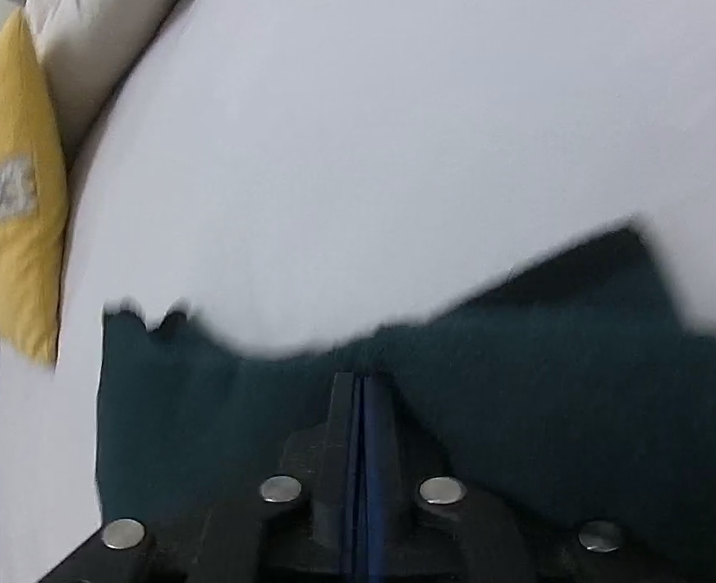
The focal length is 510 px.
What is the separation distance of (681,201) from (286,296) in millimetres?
138

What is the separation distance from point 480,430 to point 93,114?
0.674 metres

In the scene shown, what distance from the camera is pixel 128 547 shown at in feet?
0.218

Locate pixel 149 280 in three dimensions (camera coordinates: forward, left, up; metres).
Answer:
(0.302, 0.132, 0.006)

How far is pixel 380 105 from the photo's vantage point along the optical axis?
17.4 cm

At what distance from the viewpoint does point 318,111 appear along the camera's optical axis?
203 millimetres

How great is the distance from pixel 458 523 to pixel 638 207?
7.7 cm

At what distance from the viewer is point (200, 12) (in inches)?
15.10

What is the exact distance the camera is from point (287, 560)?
0.228 ft

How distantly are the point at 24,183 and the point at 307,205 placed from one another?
1.529ft

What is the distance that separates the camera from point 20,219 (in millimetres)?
476

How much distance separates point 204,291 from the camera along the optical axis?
24.1cm

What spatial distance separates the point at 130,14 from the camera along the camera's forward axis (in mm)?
453

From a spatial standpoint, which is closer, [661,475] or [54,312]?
[661,475]

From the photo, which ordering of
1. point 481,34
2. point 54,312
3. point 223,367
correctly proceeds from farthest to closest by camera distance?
point 54,312 → point 223,367 → point 481,34

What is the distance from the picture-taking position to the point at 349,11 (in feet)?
0.672

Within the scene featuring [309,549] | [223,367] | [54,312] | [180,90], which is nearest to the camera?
[309,549]

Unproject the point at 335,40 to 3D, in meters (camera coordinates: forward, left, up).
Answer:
(0.207, 0.011, 0.112)

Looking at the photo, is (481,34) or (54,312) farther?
(54,312)

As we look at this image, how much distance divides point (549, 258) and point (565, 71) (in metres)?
0.053

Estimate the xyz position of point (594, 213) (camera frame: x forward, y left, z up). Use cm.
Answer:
(10.8, -5.5, 1.8)

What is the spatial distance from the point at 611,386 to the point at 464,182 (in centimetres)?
7.0

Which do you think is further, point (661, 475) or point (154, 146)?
point (154, 146)
